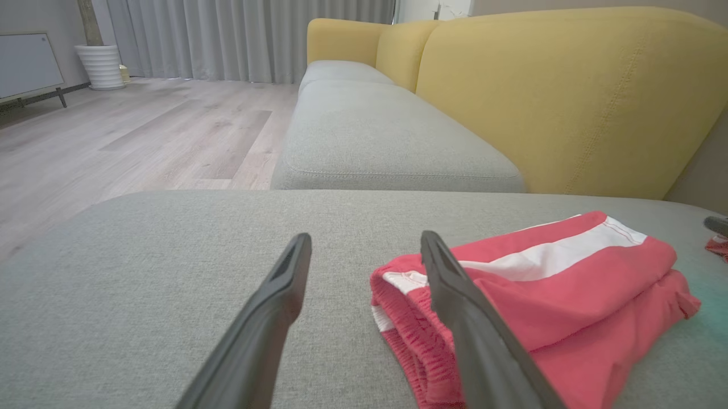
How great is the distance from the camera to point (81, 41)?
91.86 inches

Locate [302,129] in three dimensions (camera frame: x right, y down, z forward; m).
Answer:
(-0.155, -0.223, 0.705)

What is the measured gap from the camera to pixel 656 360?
0.632 ft

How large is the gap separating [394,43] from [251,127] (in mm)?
1112

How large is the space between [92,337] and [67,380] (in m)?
0.031

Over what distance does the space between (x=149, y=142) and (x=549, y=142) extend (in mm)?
1810

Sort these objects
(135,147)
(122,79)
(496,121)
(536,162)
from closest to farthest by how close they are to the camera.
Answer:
1. (536,162)
2. (496,121)
3. (135,147)
4. (122,79)

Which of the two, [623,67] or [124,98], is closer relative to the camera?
[623,67]

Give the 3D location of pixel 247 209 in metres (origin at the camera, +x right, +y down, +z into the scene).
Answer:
(-0.142, -0.009, 0.338)

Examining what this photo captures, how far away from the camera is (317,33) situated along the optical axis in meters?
2.443

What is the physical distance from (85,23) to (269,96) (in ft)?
5.433

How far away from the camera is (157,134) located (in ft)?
5.197

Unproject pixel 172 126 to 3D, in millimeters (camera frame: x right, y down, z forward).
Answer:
(-1213, -575, 1730)

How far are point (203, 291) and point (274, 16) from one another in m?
3.706

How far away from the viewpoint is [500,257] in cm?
23.6

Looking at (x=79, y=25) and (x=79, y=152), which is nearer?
(x=79, y=152)

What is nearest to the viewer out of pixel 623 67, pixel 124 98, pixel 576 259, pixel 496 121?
pixel 576 259

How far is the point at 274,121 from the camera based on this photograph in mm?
1967

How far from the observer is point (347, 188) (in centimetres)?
54.6

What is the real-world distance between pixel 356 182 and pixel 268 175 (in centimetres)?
82.2

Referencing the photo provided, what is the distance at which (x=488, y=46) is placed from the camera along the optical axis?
849mm

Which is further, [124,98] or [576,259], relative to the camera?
[124,98]

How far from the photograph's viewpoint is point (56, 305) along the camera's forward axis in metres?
0.204
